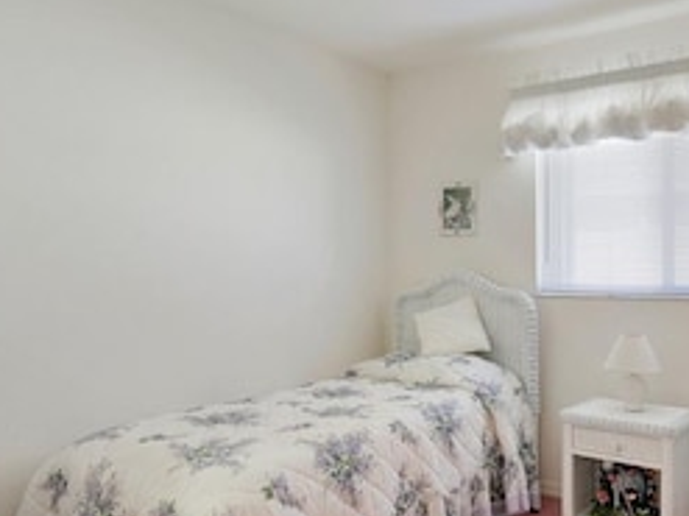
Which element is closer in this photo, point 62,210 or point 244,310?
point 62,210

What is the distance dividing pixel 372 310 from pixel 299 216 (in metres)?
0.82

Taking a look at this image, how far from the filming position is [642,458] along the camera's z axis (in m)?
2.67

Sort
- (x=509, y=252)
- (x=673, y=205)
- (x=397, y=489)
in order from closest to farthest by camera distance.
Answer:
(x=397, y=489) → (x=673, y=205) → (x=509, y=252)

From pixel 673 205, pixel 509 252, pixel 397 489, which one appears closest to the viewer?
pixel 397 489

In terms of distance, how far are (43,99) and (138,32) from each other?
21.2 inches

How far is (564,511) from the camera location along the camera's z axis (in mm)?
2894

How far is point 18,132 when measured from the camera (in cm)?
281

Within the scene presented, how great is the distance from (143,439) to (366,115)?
2.45 metres

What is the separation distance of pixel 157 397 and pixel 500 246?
1961mm

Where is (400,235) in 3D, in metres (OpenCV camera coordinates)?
(0.41, -0.13, 4.29)

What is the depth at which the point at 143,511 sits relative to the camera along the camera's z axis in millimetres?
2211

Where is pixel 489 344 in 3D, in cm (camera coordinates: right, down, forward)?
(85, 50, 365)

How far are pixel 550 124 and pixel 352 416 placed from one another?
1.83 metres

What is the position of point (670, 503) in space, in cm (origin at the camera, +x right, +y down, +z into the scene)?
(140, 105, 257)

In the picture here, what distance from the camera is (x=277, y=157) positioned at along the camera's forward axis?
3.71 m

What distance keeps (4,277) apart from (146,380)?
718mm

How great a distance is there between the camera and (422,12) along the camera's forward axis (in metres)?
3.33

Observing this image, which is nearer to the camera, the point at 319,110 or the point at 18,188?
the point at 18,188

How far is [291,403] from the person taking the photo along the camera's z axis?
305cm

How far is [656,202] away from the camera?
10.5ft

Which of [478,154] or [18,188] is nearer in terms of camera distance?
[18,188]

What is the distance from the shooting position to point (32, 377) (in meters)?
2.77
